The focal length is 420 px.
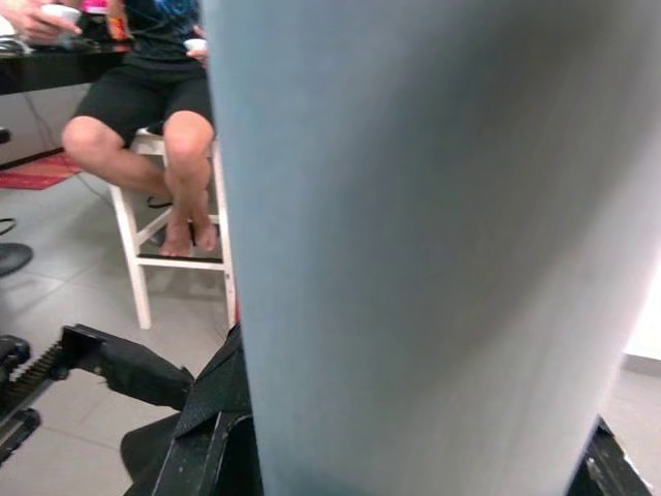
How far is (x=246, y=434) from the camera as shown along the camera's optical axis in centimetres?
6.4

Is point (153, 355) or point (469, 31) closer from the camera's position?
point (469, 31)

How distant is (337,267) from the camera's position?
50 mm

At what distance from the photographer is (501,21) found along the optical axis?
38mm

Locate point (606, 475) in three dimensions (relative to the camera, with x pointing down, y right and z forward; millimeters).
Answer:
(33, 40, 60)

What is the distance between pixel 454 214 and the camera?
1.74 inches

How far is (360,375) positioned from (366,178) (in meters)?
0.027

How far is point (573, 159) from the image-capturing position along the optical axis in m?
0.042

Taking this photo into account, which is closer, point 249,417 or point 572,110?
point 572,110

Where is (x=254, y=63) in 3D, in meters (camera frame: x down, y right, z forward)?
(-0.019, -0.008, 0.044)

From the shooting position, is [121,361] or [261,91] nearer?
[261,91]

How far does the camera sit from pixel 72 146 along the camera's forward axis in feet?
3.425

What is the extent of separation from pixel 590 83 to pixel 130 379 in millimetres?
202

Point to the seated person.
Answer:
(155, 115)

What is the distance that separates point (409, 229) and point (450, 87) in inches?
0.57

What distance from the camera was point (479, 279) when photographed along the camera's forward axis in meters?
0.047

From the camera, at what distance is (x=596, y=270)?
1.85 inches
